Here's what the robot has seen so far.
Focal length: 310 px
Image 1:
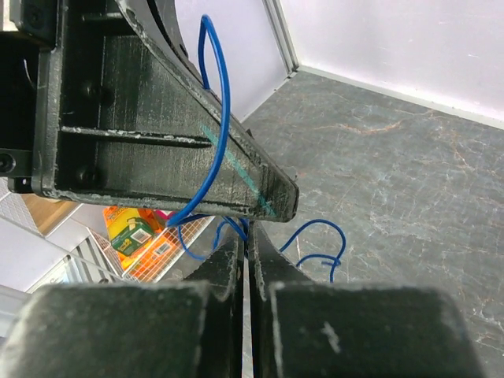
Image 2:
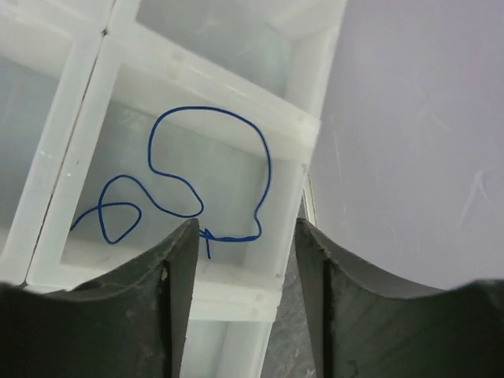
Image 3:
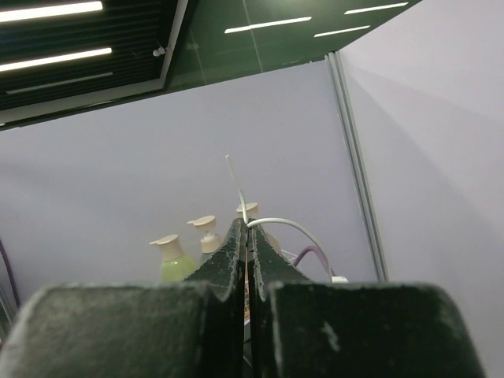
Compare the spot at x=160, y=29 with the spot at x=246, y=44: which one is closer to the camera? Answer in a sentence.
In the depth comparison of the spot at x=160, y=29 and the spot at x=246, y=44, the closer one is the spot at x=246, y=44.

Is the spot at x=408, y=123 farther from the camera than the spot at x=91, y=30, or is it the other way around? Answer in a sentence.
Depth comparison of the spot at x=408, y=123 and the spot at x=91, y=30: the farther is the spot at x=91, y=30.

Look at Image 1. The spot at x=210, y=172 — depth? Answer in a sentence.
The estimated depth of the spot at x=210, y=172 from the camera is 10.1 centimetres.

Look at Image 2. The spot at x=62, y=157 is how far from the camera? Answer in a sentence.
The z-distance from the camera to the spot at x=62, y=157 is 13.7 centimetres.

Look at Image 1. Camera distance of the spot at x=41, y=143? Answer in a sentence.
The spot at x=41, y=143 is at a depth of 10.0 centimetres.

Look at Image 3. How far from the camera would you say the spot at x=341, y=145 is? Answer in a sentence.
The distance between the camera and the spot at x=341, y=145 comes out to 93.6 centimetres.

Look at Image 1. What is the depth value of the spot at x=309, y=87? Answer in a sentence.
Relative to the camera, the spot at x=309, y=87 sits at a depth of 78.9 centimetres.

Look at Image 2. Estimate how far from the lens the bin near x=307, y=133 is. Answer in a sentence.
The bin near x=307, y=133 is at a depth of 21.3 centimetres.

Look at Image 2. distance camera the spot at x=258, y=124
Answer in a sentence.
The spot at x=258, y=124 has a depth from the camera of 19.9 centimetres.

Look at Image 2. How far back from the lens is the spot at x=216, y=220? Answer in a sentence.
The picture puts the spot at x=216, y=220 at a depth of 26.2 centimetres.

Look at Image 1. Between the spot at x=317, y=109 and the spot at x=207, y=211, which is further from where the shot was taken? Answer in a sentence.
Checking the spot at x=207, y=211 against the spot at x=317, y=109, the farther from the camera turns out to be the spot at x=317, y=109.

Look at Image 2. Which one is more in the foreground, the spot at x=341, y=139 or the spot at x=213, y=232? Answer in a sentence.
Of the spot at x=341, y=139 and the spot at x=213, y=232, nearest the camera position is the spot at x=213, y=232.

